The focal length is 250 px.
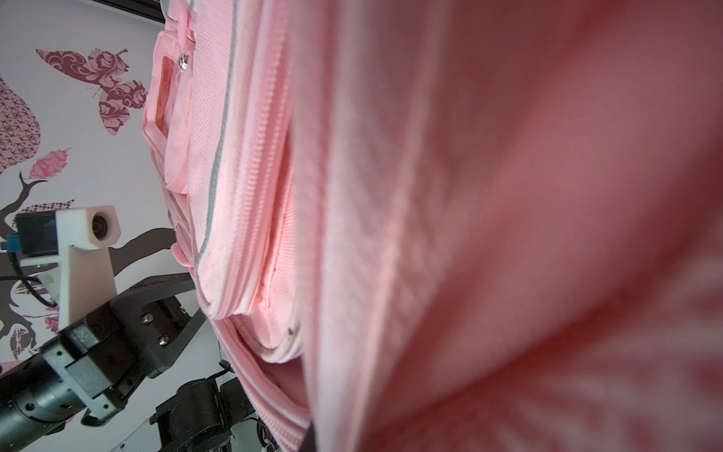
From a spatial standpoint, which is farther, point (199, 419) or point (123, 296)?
point (199, 419)

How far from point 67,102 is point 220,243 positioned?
2.374 feet

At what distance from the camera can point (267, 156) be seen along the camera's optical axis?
0.288 feet

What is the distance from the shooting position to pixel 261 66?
0.076m

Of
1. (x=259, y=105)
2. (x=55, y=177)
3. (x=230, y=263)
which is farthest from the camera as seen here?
(x=55, y=177)

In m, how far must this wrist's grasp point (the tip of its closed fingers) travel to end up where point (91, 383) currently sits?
0.204

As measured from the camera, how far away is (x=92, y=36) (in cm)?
55.7

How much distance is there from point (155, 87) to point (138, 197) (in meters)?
0.507

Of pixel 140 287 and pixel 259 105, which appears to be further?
pixel 140 287

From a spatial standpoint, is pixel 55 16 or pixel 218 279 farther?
pixel 55 16

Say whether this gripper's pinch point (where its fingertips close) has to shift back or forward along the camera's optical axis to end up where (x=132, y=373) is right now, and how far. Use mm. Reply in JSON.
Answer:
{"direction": "forward", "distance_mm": 101}

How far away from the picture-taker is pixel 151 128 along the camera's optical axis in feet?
0.789

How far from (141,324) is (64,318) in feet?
0.153

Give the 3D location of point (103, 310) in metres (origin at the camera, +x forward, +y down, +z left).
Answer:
(0.187, 0.063, 0.185)

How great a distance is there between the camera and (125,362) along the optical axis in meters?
0.190

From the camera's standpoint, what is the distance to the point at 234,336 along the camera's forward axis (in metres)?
0.130

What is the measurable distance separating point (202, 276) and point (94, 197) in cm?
65.3

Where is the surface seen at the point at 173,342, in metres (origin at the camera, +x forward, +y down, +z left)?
(0.208, 0.094, 0.149)

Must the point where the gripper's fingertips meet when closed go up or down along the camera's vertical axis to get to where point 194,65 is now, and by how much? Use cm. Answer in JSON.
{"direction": "up", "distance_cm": 14.0}

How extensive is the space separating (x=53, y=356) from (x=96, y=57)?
0.687 meters

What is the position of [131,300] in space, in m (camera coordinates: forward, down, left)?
(0.195, 0.058, 0.172)

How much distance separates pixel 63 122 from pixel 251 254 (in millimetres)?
729

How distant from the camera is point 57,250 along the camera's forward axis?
0.190m

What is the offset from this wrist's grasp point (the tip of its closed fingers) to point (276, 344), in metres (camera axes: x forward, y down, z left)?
(0.021, 0.002, 0.036)

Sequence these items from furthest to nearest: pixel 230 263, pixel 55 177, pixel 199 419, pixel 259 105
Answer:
pixel 55 177 > pixel 199 419 > pixel 230 263 > pixel 259 105

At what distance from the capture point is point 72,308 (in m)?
0.187

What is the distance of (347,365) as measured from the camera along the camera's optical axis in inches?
2.42
